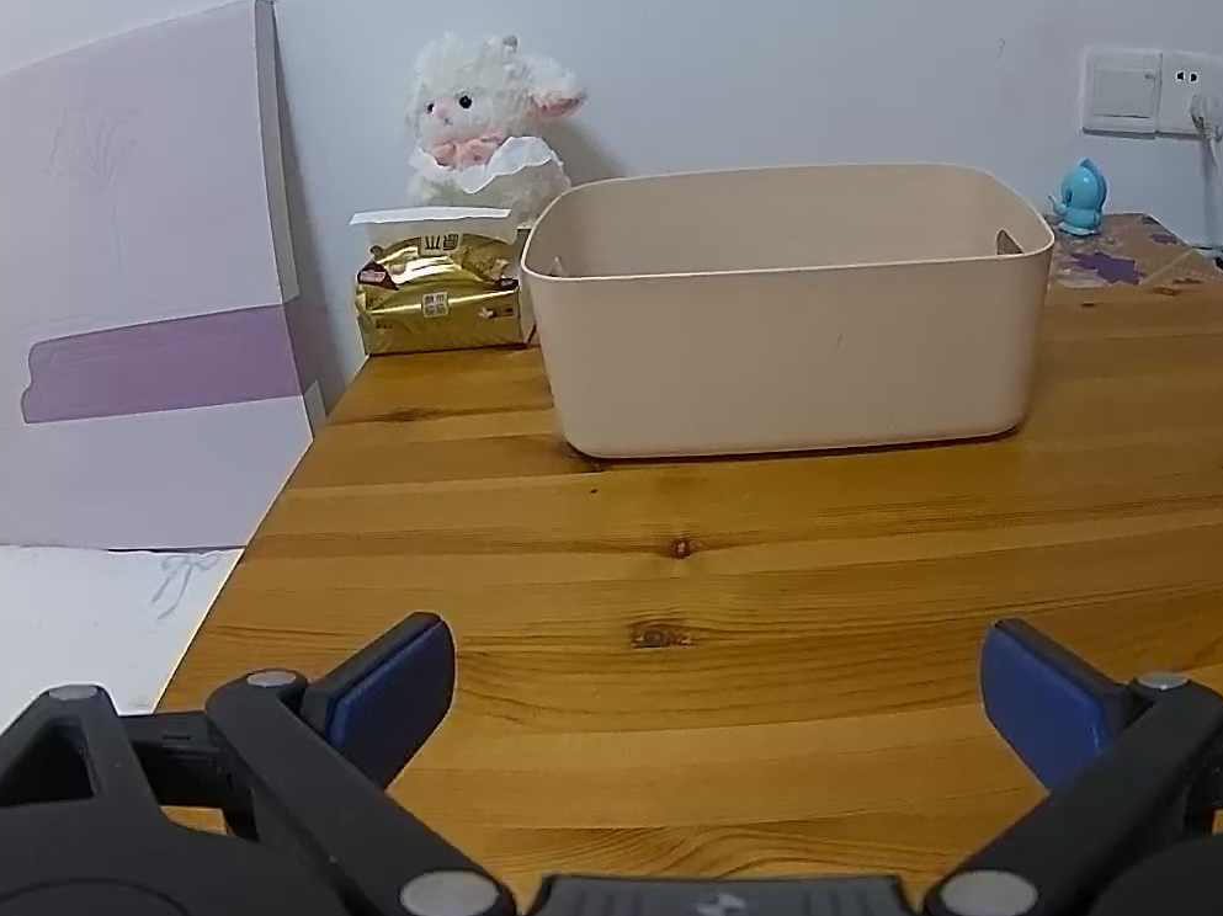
Which is the more distant of the gold tissue pack seen at [440, 301] and the beige plastic bin seen at [788, 307]?
(A) the beige plastic bin
(B) the gold tissue pack

(B)

Which is the more distant of the white plush lamb seen at [487, 122] and the wooden table seen at [844, 579]?
(A) the wooden table
(B) the white plush lamb

(B)

How wide is the beige plastic bin seen at [788, 307] from the gripper's point of view?
(A) 45.5 cm
(B) 16.7 cm
(C) 27.6 cm

(C)

Please give distance of the small blue figurine seen at [1080, 196] from the gold tissue pack seen at [440, 301].
(A) 58.8 cm
(B) 37.8 cm

(A)

